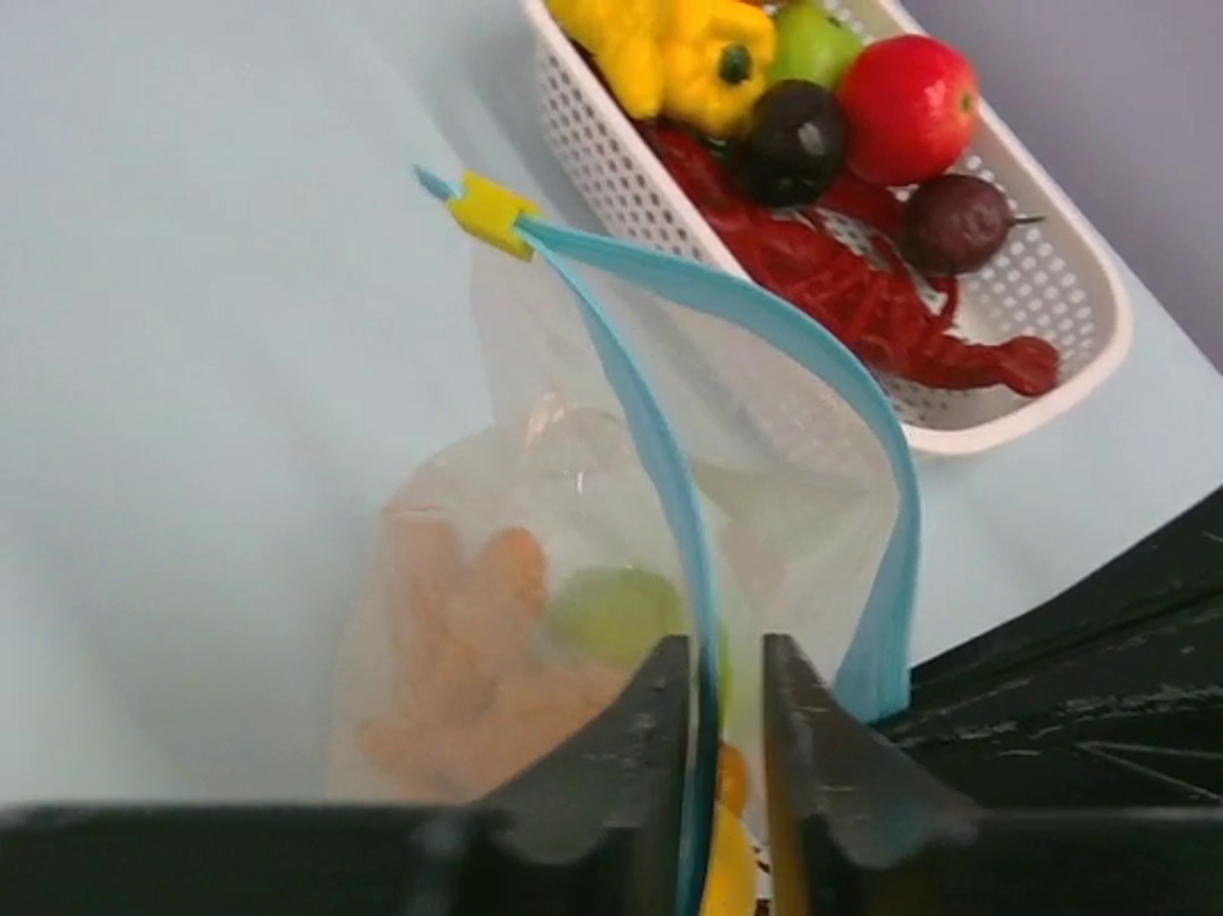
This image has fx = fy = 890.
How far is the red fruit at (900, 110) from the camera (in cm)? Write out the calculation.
Real size ≈ 7.4 cm
Endpoints: (847, 121), (978, 95)
Apparent size = √((978 − 847)² + (121 − 95)²) = 134 px
Distance from the camera = focal length × real size / apparent size = 890 × 7.4 / 134 = 49.1 cm
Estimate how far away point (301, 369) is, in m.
0.39
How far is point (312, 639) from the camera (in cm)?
34.1
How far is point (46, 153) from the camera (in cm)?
38.8
